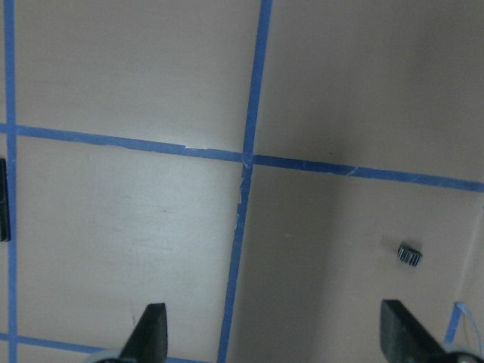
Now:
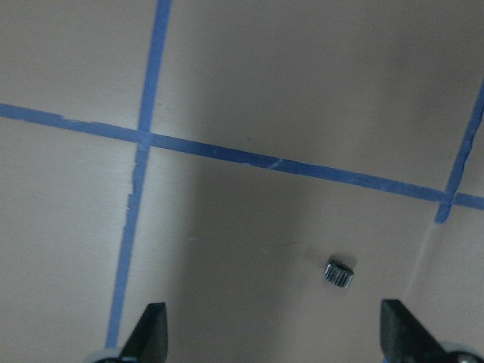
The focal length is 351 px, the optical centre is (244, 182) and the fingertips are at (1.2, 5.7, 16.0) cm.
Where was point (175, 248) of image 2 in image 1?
[276, 244]
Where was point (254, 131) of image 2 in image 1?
[334, 147]
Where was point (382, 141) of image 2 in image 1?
[436, 147]
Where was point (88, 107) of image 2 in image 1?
[204, 138]
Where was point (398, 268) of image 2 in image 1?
[456, 248]
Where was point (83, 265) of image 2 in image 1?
[202, 263]
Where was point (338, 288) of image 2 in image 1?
[409, 267]
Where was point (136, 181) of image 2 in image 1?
[243, 192]
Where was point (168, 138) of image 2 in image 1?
[267, 157]
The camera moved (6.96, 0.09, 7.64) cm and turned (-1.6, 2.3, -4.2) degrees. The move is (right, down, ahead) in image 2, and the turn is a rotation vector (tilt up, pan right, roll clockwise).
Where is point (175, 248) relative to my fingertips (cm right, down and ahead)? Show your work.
In image 1: (276, 244)
Lens distortion: small
Without the rotation = (276, 244) rotated by (1.6, -2.3, 4.2) degrees = (258, 235)
Shift in x = 258 − 175 = 83 px
Pixels from centre = 258 − 244 = 14 px
Depth = (focal length × move right − pixels from centre × move ahead) ÷ shift = (351 × 6.96 − 14 × 7.64) ÷ 83 = (2442.96 − 106.96) ÷ 83 = 2336 ÷ 83 = 28.1 cm
Right of the camera = (x − centre x) × depth ÷ focal length = (175 − 244) × 28.1 ÷ 351 = -5.5 cm
Down from the camera = (y − centre y) × depth ÷ focal length = (248 − 182) × 28.1 ÷ 351 = 5.3 cm
From the fingertips = (right, down, depth) − fingertips = (-5.5, 5.3, 28.1) − (1.2, 5.7, 16.0) = (-6.7, -0.4, 12.1) cm
If I closed now, would that point be between the fingertips? no
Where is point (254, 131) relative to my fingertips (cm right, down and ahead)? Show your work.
In image 1: (334, 147)
Lens distortion: small
Without the rotation = (334, 147) rotated by (1.6, -2.3, 4.2) degrees = (322, 144)
Shift in x = 322 − 254 = 68 px
Pixels from centre = 322 − 244 = 78 px
Depth = (focal length × move right − pixels from centre × move ahead) ÷ shift = (351 × 6.96 − 78 × 7.64) ÷ 68 = (2442.96 − 595.92) ÷ 68 = 1847.04 ÷ 68 = 27.2 cm
Right of the camera = (x − centre x) × depth ÷ focal length = (254 − 244) × 27.2 ÷ 351 = 0.8 cm
Down from the camera = (y − centre y) × depth ÷ focal length = (131 − 182) × 27.2 ÷ 351 = -4.0 cm
From the fingertips = (right, down, depth) − fingertips = (0.8, -4.0, 27.2) − (1.2, 5.7, 16.0) = (-0.4, -9.7, 11.2) cm
If I closed now, would that point be between the fingertips? no
